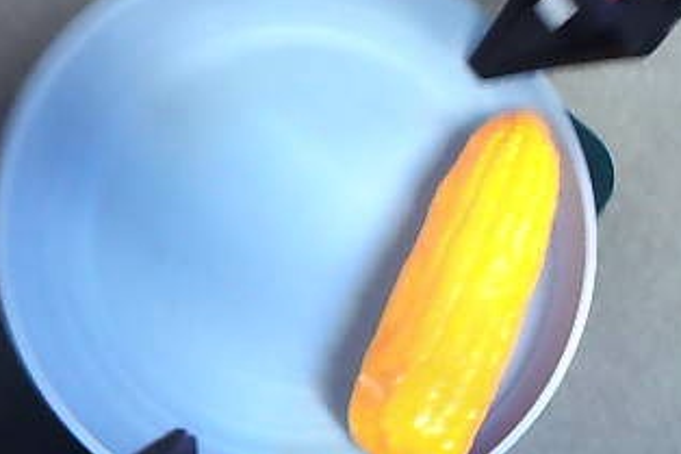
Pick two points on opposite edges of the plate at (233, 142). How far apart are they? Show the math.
Physical span ~ 21.6 cm
Opposite edges: (26, 84), (559, 380)
Span in pixels = sqrt((559 - 26)**2 + (380 - 84)**2) = 610 px
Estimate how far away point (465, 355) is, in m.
0.336
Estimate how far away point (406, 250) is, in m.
0.389
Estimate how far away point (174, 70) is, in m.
0.380
